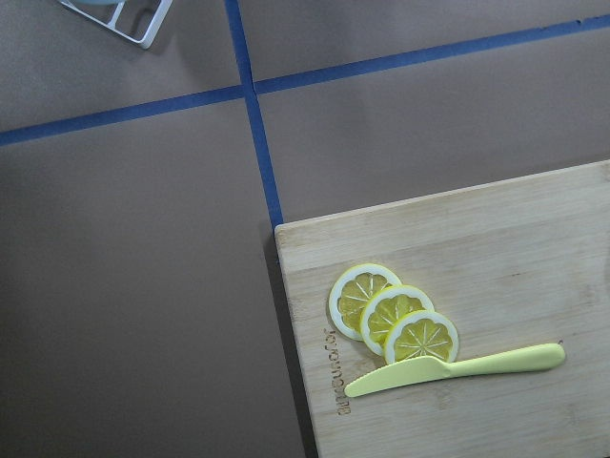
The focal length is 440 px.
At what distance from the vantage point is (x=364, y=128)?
34.7 centimetres

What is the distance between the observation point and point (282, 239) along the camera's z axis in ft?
1.098

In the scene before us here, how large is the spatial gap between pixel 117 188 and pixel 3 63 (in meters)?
0.124

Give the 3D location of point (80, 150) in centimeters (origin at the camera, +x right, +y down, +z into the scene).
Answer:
(-17.0, -6.1, 33.5)

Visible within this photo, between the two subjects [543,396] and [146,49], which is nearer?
[146,49]

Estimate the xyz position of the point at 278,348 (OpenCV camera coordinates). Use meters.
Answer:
(-0.021, 0.093, 0.353)

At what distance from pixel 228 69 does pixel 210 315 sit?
0.190 meters

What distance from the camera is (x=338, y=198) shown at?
1.145 ft

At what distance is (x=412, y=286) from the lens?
33.7 cm

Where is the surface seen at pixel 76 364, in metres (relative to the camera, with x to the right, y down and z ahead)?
(-0.178, 0.104, 0.345)

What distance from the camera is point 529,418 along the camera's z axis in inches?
14.08

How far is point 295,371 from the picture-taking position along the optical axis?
13.97 inches

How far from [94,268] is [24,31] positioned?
184 mm

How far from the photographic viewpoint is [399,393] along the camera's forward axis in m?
0.349

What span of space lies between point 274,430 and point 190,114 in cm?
25.8

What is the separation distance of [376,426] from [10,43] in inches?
15.89

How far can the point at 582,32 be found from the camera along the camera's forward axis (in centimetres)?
35.1

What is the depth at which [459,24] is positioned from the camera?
345 mm

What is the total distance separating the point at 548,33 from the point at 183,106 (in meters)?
0.292
